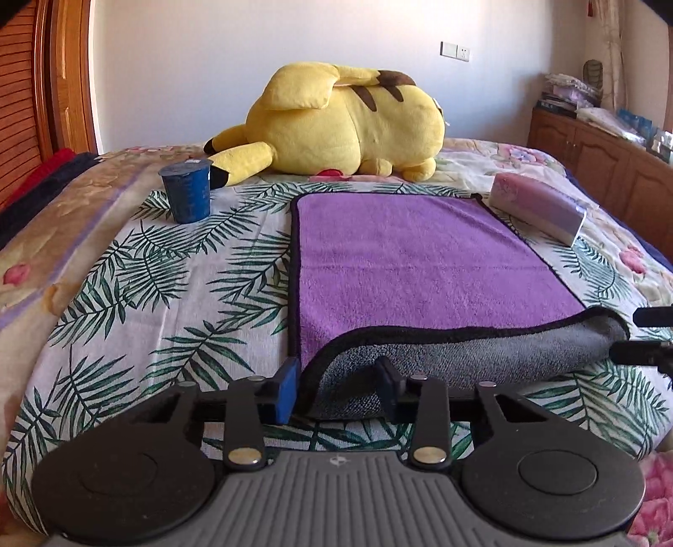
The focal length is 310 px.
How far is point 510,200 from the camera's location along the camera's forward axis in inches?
16.35

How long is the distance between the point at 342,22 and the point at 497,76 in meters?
0.892

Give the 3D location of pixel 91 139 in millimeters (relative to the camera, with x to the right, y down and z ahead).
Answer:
(-1303, -800, 1100)

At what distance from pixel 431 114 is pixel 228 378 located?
570 millimetres

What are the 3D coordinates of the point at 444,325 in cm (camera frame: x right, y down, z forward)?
(7.7, 2.5, 22.2)

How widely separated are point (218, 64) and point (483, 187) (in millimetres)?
1353

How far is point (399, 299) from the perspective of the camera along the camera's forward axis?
243mm

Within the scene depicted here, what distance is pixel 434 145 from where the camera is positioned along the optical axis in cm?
54.6

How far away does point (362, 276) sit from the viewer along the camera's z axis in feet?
0.862

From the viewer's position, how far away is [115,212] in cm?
37.1

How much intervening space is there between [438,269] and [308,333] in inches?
5.64

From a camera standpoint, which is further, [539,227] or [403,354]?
[539,227]

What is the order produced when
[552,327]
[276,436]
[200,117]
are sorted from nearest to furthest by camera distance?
[276,436], [552,327], [200,117]

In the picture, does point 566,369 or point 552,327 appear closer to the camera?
point 566,369

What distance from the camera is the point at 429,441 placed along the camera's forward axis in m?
0.065

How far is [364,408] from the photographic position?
0.149m

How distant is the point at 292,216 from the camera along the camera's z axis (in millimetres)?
350

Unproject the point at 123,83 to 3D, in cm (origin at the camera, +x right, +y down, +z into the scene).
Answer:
(-110.8, -106.8, 103.9)

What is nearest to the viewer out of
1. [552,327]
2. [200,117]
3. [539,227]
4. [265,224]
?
[552,327]

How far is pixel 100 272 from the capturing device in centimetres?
24.8

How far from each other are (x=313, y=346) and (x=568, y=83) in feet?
6.245

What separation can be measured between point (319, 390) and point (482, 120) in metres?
1.838

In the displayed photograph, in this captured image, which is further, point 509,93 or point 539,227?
point 509,93
